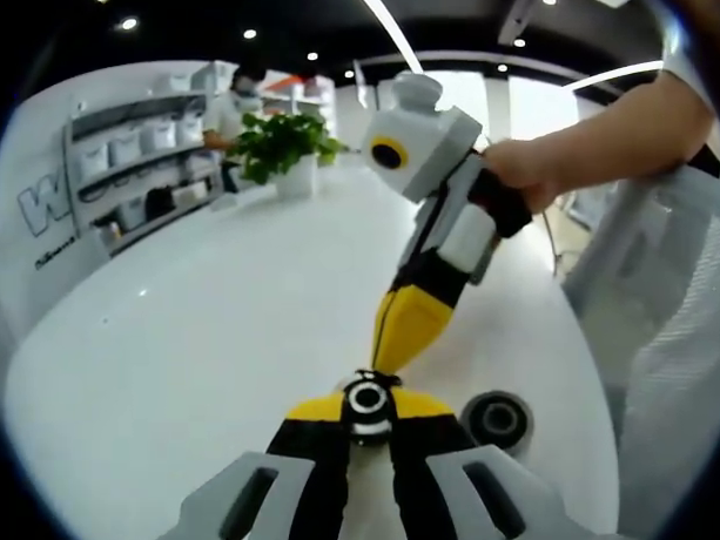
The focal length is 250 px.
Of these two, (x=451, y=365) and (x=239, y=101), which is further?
(x=239, y=101)

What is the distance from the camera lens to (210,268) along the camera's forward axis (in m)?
0.343

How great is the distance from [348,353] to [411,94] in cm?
18.6

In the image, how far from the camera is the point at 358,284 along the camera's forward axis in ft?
0.844

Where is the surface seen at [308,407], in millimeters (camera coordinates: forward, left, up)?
(86, 20, -54)

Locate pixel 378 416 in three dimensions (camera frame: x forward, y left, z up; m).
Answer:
(0.111, -0.009, -0.074)

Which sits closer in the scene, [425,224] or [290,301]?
[425,224]

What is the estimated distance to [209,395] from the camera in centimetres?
14.1

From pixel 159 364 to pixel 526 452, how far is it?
11.39 inches

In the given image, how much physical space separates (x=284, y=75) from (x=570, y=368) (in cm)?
458.8

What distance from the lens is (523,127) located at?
3500mm

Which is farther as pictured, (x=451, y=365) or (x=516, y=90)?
(x=516, y=90)

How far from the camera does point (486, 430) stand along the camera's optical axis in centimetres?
9.0

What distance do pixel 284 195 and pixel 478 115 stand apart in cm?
481.3

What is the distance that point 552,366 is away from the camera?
0.427 feet

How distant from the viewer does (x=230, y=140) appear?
1171 millimetres

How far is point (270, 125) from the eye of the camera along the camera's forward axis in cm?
62.2

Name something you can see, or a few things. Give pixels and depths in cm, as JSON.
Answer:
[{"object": "metal wheel", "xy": [368, 405], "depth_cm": 11.9}]
